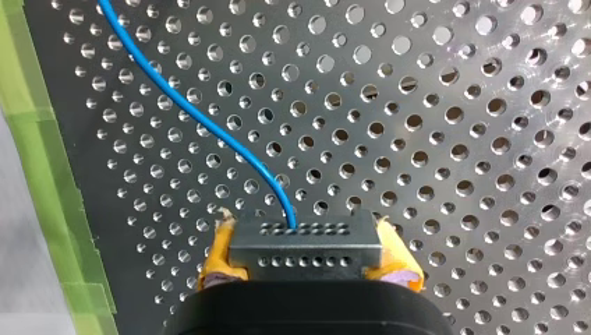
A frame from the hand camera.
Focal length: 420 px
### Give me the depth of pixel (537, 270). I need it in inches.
It's 9 in away.

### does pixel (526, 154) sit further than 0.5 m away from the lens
no

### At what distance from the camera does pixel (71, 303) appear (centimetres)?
The depth is 32 cm.

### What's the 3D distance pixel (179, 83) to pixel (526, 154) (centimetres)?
About 20 cm apart.

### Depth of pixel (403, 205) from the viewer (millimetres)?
Pixel (403, 205) sits about 238 mm away.

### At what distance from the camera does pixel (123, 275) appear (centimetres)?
Roughly 30 cm.

